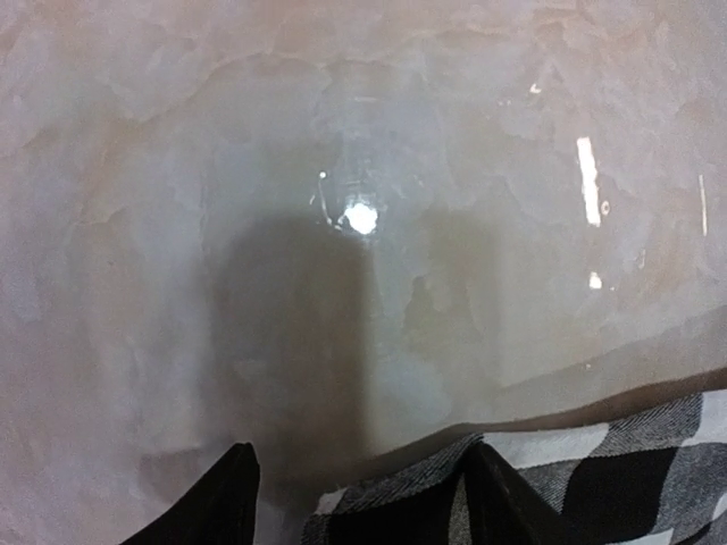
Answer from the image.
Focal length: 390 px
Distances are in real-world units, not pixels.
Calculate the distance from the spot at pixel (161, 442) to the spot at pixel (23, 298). Approx. 6.6 cm
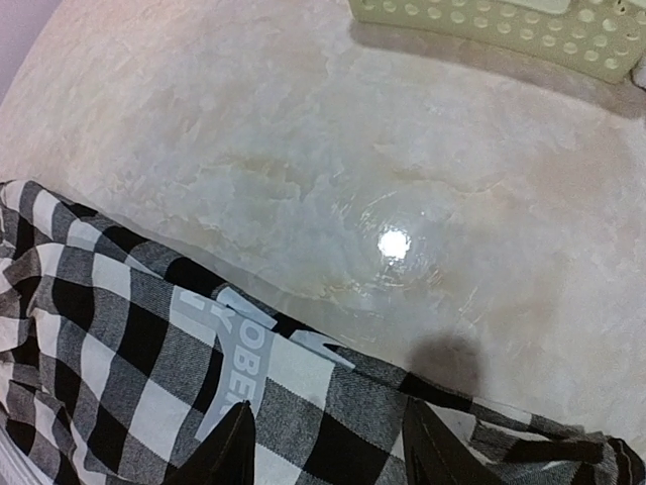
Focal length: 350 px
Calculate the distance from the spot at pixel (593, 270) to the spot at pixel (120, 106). Approx. 38.1 cm
